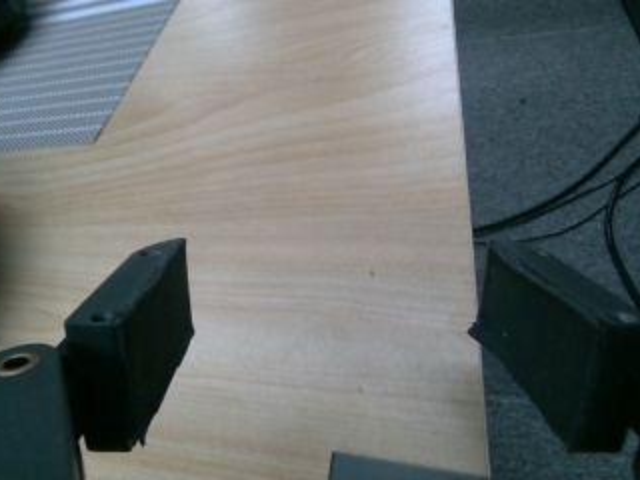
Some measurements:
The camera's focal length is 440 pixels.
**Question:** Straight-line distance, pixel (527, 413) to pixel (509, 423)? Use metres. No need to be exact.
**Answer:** Close to 0.03 m.

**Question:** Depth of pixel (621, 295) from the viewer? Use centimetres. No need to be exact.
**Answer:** Around 79 cm.

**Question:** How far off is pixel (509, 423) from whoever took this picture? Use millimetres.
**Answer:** Looks like 701 mm.

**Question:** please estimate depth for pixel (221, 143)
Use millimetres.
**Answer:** Around 208 mm.

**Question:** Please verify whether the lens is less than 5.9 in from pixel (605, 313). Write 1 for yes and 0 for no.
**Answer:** 1

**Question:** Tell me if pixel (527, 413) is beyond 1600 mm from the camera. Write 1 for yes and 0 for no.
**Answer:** 0

